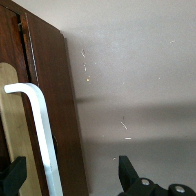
How do I reposition the tool tip sideways and up or down so it's aimed at the white loop handle located at (x=42, y=130)?
Answer: Just 24 mm left and 37 mm up.
